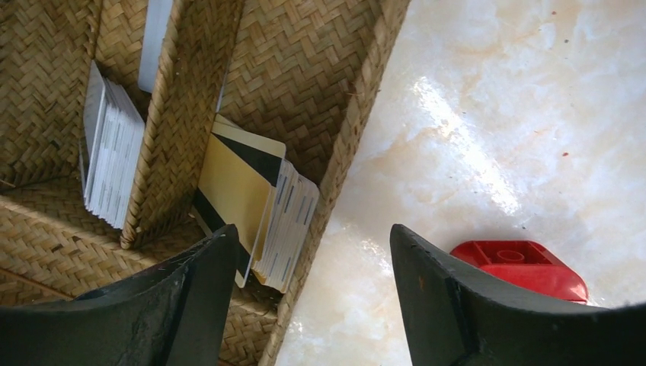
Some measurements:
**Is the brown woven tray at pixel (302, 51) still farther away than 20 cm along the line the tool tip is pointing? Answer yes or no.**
no

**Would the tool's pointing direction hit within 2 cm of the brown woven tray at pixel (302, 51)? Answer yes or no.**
no

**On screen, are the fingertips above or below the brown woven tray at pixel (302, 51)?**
below

